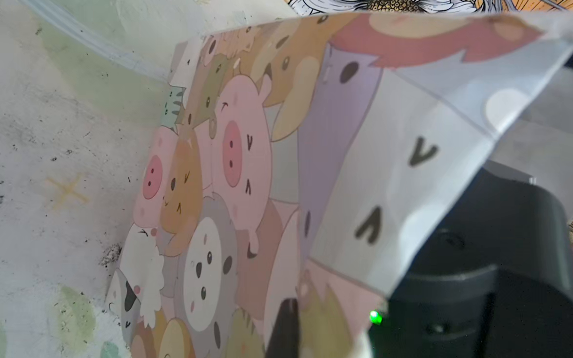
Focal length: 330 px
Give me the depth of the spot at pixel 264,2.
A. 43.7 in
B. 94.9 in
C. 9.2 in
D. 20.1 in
D. 20.1 in
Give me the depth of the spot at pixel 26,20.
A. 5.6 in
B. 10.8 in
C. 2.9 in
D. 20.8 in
B. 10.8 in
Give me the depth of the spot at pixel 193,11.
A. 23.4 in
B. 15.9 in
B. 15.9 in
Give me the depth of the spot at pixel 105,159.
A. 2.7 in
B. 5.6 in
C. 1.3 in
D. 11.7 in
D. 11.7 in
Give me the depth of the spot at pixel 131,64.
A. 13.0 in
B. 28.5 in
A. 13.0 in
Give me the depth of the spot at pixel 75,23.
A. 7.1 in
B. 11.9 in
B. 11.9 in
